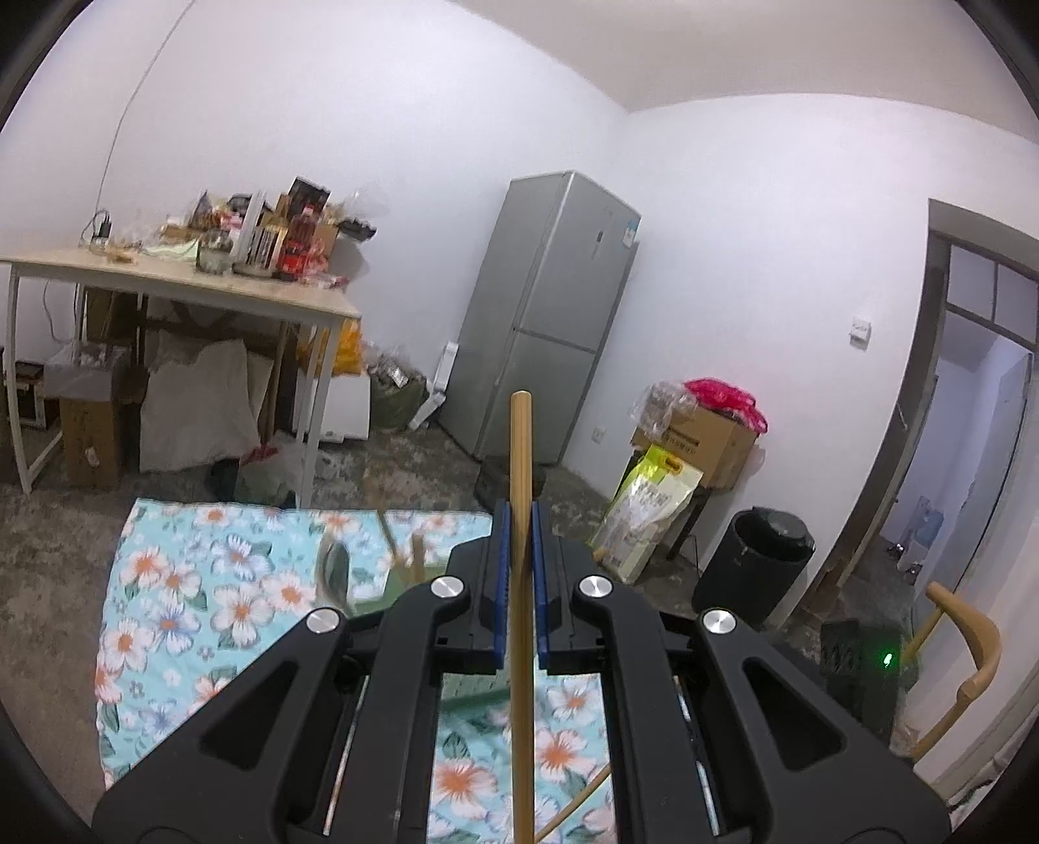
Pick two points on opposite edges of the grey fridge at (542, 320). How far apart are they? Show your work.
True span ≈ 83.3 cm
Edge pixels: (472, 297), (605, 341)
Span in pixels = √((605 − 472)² + (341 − 297)²) = 140 px
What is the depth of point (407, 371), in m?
2.17
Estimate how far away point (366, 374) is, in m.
1.94
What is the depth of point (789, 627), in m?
1.38
